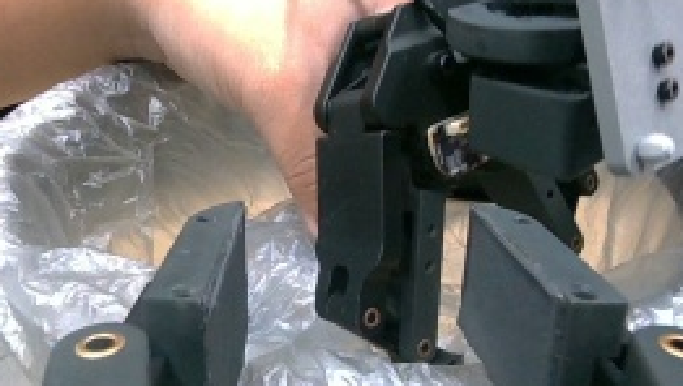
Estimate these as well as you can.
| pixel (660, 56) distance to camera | 12.0 cm |
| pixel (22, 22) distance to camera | 21.8 cm |
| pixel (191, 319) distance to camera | 7.0 cm |
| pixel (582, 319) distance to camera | 7.1 cm |
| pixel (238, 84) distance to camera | 17.4 cm |
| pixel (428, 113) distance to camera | 15.0 cm |
